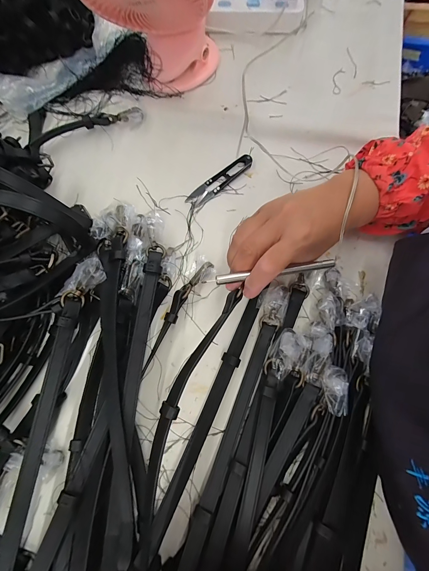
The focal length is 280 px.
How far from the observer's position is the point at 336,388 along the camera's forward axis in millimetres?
259

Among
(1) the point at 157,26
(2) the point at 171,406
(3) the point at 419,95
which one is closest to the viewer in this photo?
(2) the point at 171,406

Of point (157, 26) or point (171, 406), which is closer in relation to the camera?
point (171, 406)

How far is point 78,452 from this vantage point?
0.900ft

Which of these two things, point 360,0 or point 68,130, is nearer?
point 68,130

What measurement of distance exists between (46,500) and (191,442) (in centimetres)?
15.9

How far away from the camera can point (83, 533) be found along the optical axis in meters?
0.256

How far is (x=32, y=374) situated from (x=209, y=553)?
0.834ft

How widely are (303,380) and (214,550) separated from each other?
0.575 feet

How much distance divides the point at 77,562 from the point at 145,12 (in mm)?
560

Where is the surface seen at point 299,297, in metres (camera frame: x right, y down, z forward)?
(0.100, 0.014, 0.327)

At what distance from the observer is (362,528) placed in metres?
0.263

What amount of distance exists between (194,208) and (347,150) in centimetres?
22.3

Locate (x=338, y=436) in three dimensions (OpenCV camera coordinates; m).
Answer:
(0.122, 0.148, 0.270)

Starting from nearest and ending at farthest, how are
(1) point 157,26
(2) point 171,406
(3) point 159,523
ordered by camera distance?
(2) point 171,406 → (3) point 159,523 → (1) point 157,26

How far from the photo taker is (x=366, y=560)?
0.877 feet

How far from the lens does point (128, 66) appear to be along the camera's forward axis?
0.390 meters

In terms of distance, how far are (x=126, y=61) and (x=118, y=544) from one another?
0.582m

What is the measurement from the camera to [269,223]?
0.834 feet

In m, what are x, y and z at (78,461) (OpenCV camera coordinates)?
(-0.131, 0.170, 0.266)

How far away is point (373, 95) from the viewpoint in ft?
1.271

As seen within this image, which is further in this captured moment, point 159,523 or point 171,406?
point 159,523

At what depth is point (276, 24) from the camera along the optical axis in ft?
1.306
